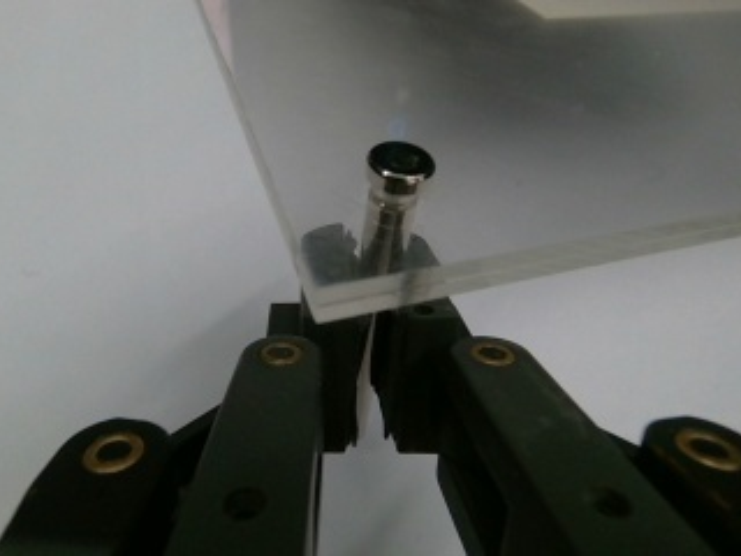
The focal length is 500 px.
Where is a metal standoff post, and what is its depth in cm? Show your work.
Location: (401, 163)
Edge pixels: (392, 272), (403, 142)
Size in pixels = √((403 − 392)² + (272 − 142)²) = 130 px
Actual size ≈ 2.2 cm
Distance = focal length × actual size ÷ size in pixels = 500 × 2.2 ÷ 130 = 8.5 cm
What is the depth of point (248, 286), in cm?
13.0
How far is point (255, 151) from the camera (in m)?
0.155
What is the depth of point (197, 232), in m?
0.138
